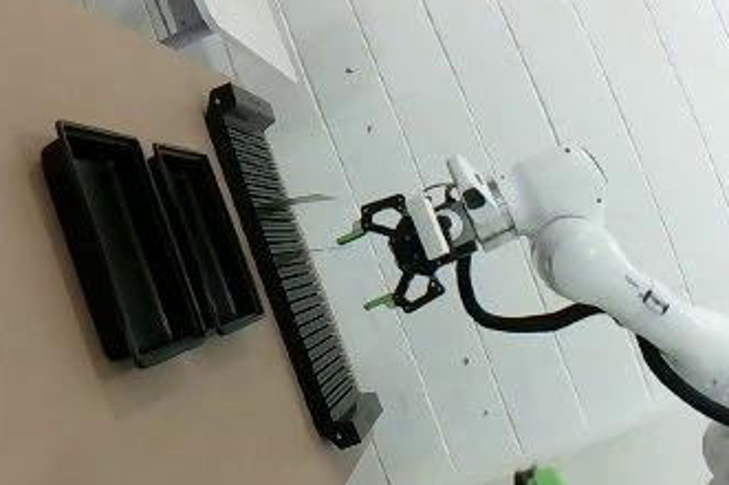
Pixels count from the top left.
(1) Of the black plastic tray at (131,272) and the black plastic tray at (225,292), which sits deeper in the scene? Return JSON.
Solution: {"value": "black plastic tray at (225,292)"}
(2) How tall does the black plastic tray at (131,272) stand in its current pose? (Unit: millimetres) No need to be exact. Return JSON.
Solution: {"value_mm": 30}
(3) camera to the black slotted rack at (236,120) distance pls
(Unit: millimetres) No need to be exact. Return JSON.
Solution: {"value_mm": 1025}
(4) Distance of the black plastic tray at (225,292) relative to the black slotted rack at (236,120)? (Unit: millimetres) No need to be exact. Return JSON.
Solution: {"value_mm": 308}
